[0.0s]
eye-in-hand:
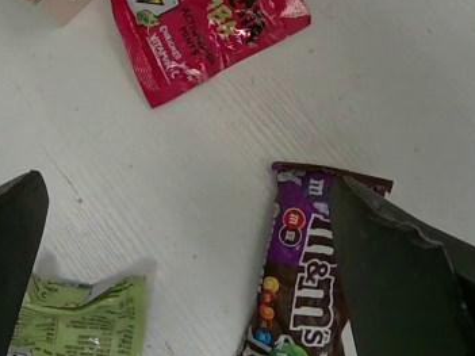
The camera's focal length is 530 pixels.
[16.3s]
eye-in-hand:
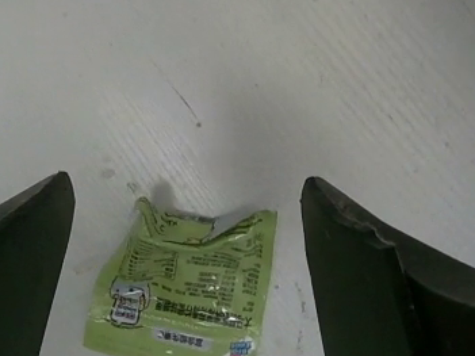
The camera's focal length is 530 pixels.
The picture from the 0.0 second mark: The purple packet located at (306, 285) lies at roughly 28 cm from the camera.
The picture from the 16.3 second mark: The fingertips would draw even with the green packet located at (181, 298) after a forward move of 2 cm.
